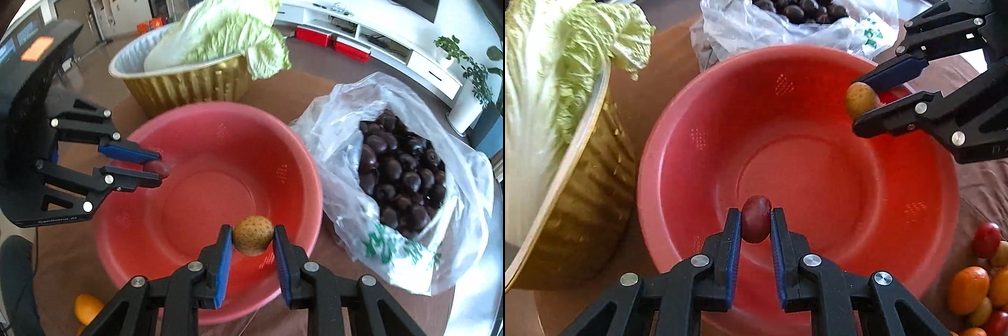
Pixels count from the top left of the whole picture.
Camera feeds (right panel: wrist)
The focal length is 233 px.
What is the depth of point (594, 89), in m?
0.113
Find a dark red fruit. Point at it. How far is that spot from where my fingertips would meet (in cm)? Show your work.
Where the fingertips would meet: pixel (754, 217), depth ≈ 13.1 cm
Dark red fruit: pixel (758, 224), depth ≈ 11.4 cm
Forward = object depth − fingertip depth = 11.4 − 13.1 = -1.7 cm
Right of the fingertips ≈ 0.2 cm
Down from the fingertips ≈ -0.1 cm
Straight-line distance = √(forward² + right² + down²) = √((-1.7)² + 0.2² + (-0.1)²) = 1.7 cm
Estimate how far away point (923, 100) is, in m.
0.095
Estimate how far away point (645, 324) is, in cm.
5.4
